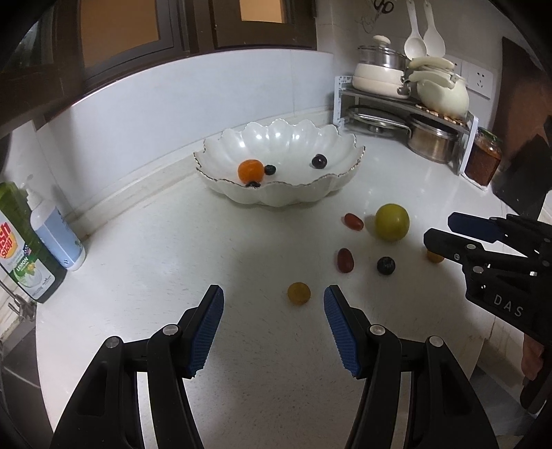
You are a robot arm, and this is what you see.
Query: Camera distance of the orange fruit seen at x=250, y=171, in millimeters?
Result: about 332 millimeters
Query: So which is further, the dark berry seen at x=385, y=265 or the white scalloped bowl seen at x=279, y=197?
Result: the white scalloped bowl
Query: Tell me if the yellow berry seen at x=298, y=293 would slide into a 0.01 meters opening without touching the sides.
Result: no
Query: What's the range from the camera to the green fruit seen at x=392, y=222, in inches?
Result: about 9.0 inches
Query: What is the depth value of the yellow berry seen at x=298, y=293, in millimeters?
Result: about 198 millimeters
